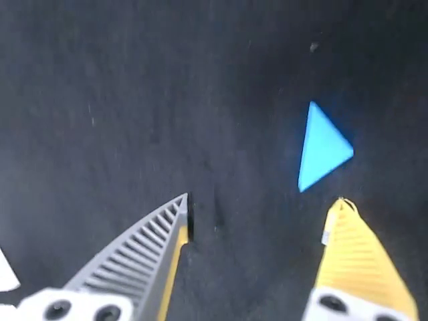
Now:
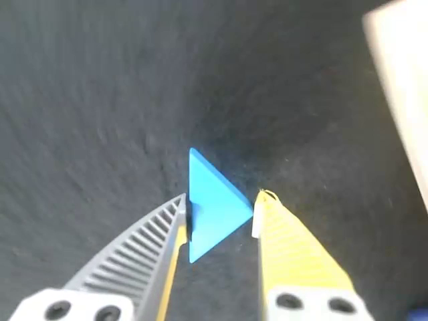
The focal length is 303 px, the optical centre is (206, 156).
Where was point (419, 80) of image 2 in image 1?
out of view
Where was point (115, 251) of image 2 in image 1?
on the gripper
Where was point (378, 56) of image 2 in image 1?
out of view
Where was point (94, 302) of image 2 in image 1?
on the gripper
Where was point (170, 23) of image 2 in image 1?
out of view
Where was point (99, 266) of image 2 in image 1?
on the gripper
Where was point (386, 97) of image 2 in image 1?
out of view
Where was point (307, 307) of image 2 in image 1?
on the gripper
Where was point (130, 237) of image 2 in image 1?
on the gripper
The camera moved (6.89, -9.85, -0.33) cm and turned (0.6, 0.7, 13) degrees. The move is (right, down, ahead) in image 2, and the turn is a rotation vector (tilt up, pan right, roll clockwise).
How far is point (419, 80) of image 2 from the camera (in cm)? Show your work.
Match in image 1: out of view, so can't triangulate
Depth ~ 12.5 cm
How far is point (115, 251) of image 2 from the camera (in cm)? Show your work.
Match in image 1: it moves with the camera, so can't triangulate
Depth ~ 9.3 cm
